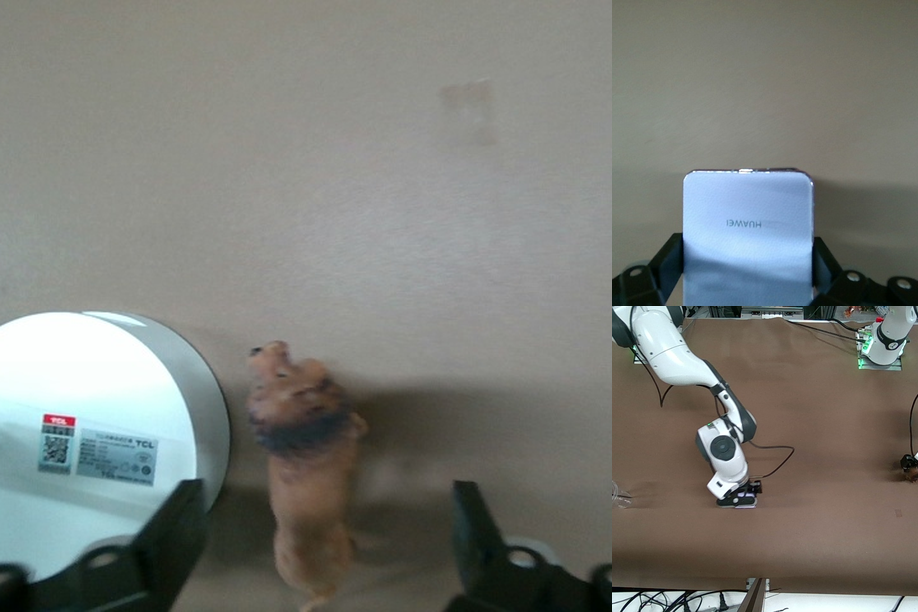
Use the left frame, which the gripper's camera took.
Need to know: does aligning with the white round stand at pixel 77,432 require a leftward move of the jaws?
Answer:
yes
